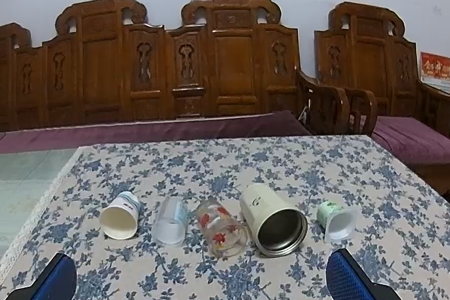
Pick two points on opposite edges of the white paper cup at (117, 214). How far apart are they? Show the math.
Real size: about 7.1 cm
Edge pixels: (100, 213), (139, 217)
Size in the image = sqrt((139 - 100)^2 + (217 - 213)^2) = 39 px
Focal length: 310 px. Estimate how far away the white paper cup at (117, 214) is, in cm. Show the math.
Distance from the camera = focal length * real size / size in the image = 310 * 7.1 / 39 = 56.4 cm
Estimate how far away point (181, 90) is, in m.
1.574
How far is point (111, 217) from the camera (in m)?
0.540
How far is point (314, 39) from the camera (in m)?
1.554
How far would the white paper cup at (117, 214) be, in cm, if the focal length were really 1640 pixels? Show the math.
Distance from the camera = focal length * real size / size in the image = 1640 * 7.1 / 39 = 298.6 cm
